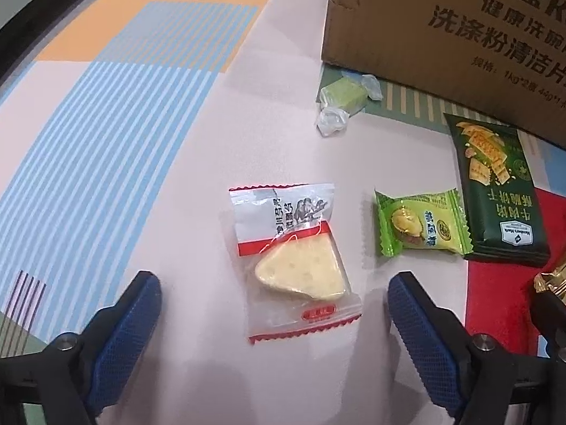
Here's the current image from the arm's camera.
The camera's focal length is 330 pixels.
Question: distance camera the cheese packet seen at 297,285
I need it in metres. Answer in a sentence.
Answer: Measured from the camera, the cheese packet seen at 297,285 is 0.116 metres away.

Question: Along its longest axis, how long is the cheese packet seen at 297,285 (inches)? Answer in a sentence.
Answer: From one end to the other, the cheese packet seen at 297,285 is roughly 2.3 inches.

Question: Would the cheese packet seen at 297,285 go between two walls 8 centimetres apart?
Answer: Yes.

